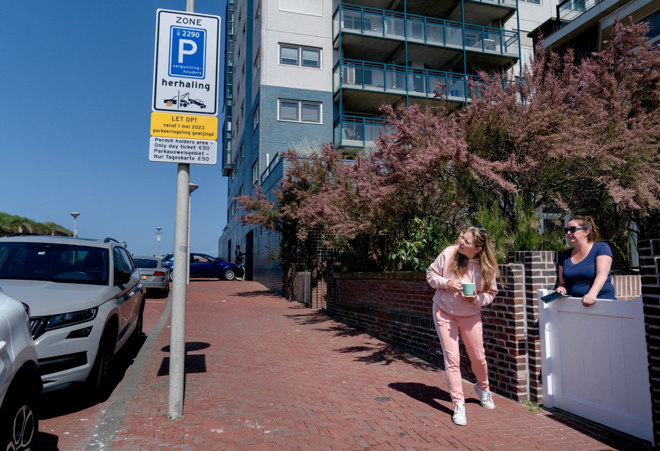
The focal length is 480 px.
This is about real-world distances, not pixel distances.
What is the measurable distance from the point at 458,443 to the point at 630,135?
205 inches

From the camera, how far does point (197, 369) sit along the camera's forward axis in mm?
6281

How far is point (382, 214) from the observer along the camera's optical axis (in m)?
8.70

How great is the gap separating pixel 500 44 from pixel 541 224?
2051 cm

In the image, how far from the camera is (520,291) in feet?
16.4

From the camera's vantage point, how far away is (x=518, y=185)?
710cm

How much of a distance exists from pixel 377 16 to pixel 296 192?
42.8ft

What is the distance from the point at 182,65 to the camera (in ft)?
16.1

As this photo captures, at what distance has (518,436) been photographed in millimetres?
4027

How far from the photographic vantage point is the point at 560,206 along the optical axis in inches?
268

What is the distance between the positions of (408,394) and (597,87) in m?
5.78

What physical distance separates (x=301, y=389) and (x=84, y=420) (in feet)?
7.21

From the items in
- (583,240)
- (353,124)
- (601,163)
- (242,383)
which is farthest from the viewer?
(353,124)

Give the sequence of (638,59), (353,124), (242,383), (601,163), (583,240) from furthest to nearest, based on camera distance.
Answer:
(353,124) → (638,59) → (601,163) → (242,383) → (583,240)

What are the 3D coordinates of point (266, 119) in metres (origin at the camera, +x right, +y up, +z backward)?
(-2.94, 4.91, -22.11)

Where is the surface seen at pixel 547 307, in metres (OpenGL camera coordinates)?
(2.20, -0.83, -4.81)

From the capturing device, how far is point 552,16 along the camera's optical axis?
87.8 ft

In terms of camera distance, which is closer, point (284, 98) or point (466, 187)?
point (466, 187)

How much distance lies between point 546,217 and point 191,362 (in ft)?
18.8

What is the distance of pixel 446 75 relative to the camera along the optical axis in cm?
2241

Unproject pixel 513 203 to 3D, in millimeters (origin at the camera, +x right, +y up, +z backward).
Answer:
(2728, 330, -7078)

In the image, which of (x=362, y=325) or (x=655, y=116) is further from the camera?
(x=362, y=325)

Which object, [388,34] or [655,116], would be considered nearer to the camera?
[655,116]
